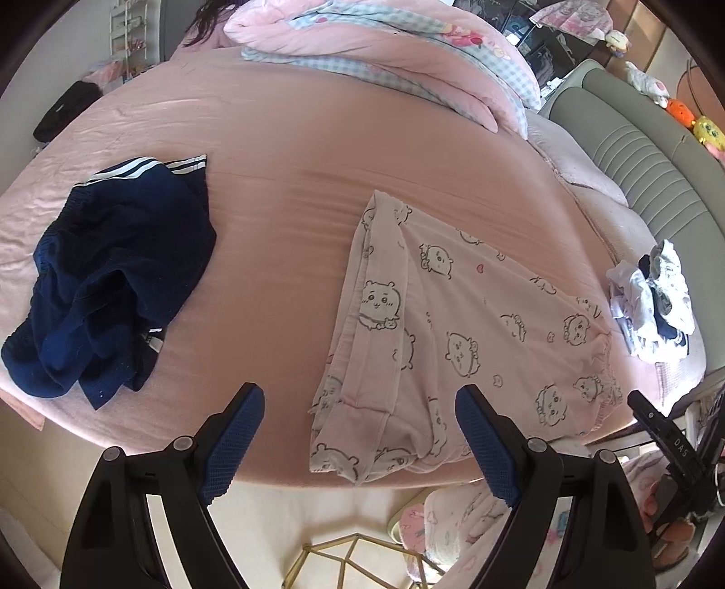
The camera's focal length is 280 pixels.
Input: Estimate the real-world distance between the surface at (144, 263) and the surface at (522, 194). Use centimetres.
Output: Best guess: 60.4 cm.
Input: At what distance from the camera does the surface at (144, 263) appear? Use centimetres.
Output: That's 15.3 cm.
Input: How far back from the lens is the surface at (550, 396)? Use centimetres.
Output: Looks like 21.2 cm.
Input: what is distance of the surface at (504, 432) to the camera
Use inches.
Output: I'd say 3.0 in.
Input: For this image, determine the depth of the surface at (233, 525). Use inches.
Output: 17.5 in, roughly.
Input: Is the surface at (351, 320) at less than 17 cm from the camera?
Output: No
